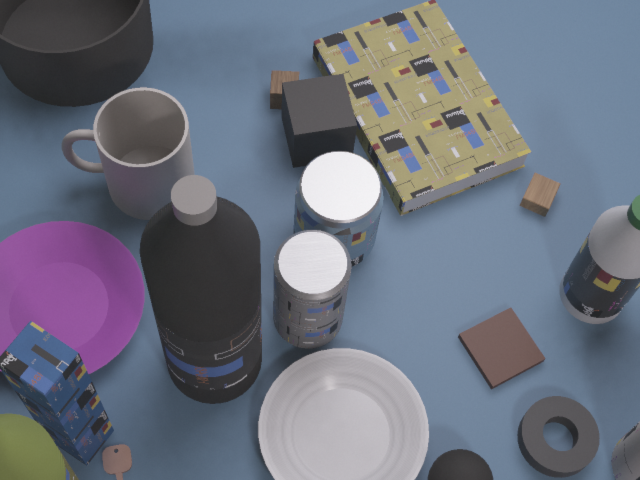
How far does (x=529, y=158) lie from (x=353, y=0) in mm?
270

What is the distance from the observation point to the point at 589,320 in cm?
99.7

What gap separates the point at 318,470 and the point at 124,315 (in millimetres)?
229

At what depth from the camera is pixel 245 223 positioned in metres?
0.753

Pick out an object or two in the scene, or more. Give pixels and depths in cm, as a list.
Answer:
- box (57, 391): 76.1 cm
- block (317, 118): 102.0 cm

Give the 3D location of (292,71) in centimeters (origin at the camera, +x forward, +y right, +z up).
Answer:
(108.4, -2.9, 17.5)

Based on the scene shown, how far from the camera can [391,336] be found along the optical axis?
3.240 feet

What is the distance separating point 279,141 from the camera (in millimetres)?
1079

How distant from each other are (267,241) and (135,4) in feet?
1.060

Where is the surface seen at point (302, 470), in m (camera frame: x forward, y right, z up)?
(0.918, -0.015, -0.203)

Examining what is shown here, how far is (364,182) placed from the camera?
947 millimetres

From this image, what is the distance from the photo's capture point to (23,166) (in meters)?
1.052

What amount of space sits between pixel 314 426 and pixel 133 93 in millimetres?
352

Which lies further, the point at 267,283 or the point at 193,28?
the point at 193,28

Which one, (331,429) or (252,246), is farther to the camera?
(331,429)

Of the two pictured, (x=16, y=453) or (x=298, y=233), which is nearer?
(x=16, y=453)

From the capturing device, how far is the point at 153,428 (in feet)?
3.075

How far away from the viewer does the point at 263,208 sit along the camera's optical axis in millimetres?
1043
